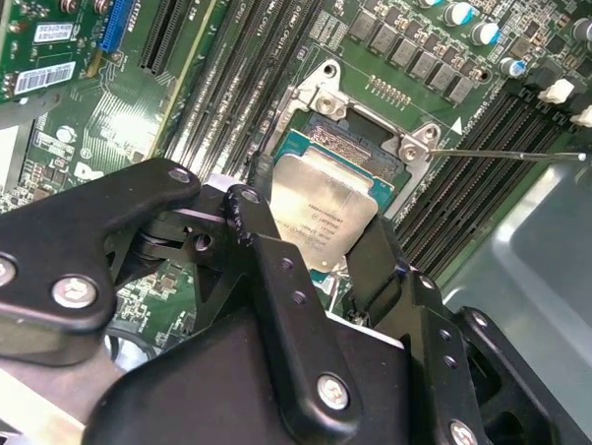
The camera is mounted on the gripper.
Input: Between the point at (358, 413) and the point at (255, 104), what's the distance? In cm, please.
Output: 14.6 centimetres
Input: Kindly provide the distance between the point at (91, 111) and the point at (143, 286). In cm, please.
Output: 9.9 centimetres
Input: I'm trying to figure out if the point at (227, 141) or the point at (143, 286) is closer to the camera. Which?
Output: the point at (227, 141)
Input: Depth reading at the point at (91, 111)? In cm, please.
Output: 17.7 centimetres
